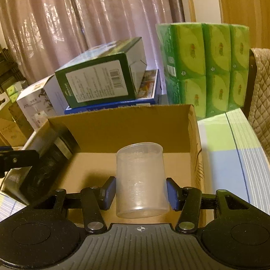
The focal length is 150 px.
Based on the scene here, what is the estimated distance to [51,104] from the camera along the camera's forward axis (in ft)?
1.475

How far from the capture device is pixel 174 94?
1.251 ft

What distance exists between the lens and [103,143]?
0.368 meters

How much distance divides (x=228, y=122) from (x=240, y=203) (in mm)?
384

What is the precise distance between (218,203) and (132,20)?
1.312 meters

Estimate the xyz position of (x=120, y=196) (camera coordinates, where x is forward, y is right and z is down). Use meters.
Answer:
(0.121, -0.012, 0.051)

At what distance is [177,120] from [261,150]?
0.780 feet

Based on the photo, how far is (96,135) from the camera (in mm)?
351

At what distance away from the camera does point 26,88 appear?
449mm

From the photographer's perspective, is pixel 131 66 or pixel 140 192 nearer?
pixel 140 192

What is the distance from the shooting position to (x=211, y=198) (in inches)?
3.19

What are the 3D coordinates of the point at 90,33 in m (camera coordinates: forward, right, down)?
(1.049, -0.369, -0.845)

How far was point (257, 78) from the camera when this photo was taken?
0.365 metres

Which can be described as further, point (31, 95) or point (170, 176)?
point (31, 95)

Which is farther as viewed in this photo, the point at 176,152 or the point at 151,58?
the point at 151,58

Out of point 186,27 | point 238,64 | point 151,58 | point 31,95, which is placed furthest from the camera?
point 151,58

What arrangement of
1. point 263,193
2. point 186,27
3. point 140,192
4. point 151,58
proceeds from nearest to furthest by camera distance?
point 140,192
point 263,193
point 186,27
point 151,58

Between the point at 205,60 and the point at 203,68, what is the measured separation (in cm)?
2.1

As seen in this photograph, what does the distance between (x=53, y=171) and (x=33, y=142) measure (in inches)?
3.34

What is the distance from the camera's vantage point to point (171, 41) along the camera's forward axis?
0.915ft

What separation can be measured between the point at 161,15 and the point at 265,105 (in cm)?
95.8

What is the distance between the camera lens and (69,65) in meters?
0.340

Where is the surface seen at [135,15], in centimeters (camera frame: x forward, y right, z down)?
(94.5, -0.4, -93.1)
